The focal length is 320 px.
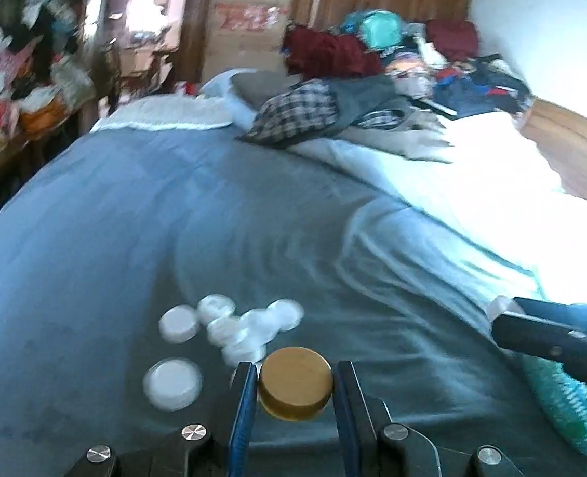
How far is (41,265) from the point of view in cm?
28.3

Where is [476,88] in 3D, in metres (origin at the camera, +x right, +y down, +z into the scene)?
(0.988, -0.876, 1.422)

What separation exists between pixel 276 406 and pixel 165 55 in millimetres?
4322

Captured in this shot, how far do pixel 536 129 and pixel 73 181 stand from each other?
1.98m

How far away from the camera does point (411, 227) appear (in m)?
0.57

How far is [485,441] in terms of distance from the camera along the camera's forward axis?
205 mm

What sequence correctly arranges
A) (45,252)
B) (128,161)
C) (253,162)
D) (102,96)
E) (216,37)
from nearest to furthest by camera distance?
(45,252)
(128,161)
(253,162)
(216,37)
(102,96)

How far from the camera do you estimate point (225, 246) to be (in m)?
0.39

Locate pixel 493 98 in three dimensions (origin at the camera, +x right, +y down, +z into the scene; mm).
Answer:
(1077, -818, 1393)

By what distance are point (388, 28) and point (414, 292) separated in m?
1.83

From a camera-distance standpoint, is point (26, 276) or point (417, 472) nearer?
point (417, 472)

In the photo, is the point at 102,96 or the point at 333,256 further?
the point at 102,96

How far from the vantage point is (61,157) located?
53.1 cm

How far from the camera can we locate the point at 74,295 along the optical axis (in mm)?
261

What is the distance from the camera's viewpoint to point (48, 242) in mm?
317

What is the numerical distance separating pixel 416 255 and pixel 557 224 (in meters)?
0.47

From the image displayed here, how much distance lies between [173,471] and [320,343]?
9.28 inches

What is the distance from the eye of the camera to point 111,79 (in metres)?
2.50

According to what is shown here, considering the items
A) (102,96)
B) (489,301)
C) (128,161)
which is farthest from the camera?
(102,96)

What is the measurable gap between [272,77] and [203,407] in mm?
959

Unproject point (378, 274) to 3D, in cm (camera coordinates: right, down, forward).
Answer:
(11.0, 4.4, 40.1)

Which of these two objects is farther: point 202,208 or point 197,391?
point 202,208

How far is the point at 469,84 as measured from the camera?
1437 millimetres
